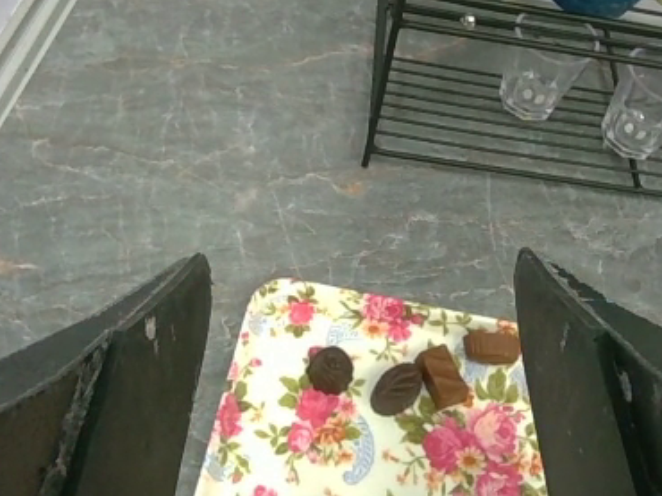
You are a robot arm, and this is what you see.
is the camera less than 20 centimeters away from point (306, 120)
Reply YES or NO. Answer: NO
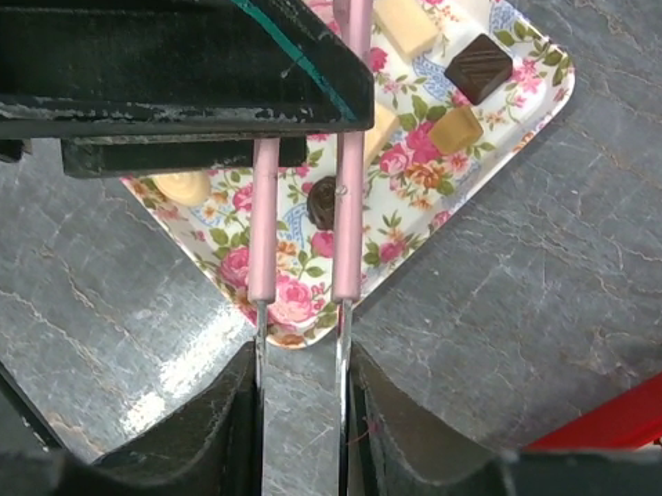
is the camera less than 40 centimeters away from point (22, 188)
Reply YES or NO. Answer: YES
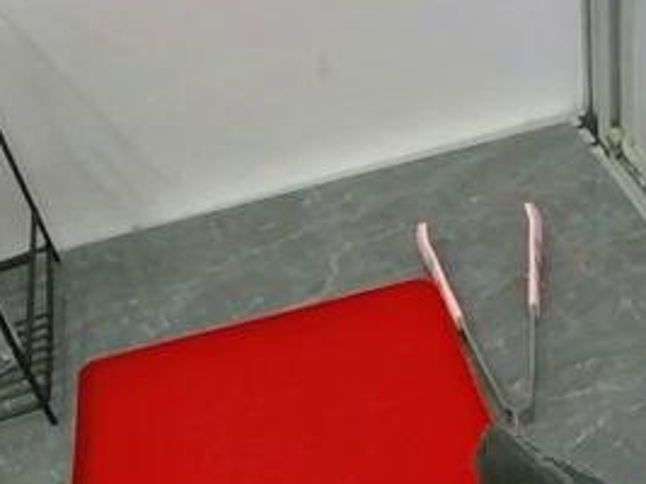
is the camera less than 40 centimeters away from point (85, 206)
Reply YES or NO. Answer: NO
